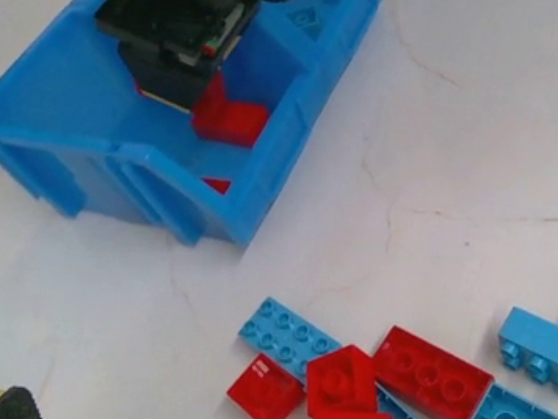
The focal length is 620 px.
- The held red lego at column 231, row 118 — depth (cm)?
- Roughly 52.4 cm.
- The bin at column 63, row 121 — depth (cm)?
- Roughly 55.6 cm.
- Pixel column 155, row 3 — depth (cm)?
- Roughly 35.0 cm.
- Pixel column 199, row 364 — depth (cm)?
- Roughly 41.3 cm.
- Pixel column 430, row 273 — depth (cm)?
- Roughly 39.1 cm.
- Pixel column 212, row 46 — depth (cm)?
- Roughly 34.9 cm.
